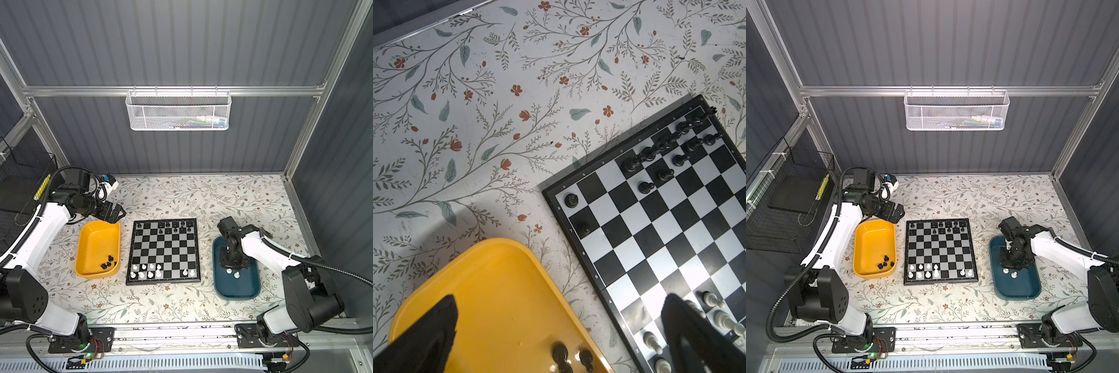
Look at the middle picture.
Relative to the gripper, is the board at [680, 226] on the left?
no
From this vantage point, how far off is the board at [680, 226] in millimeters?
The z-distance from the camera to the board at [680, 226] is 288 millimetres.
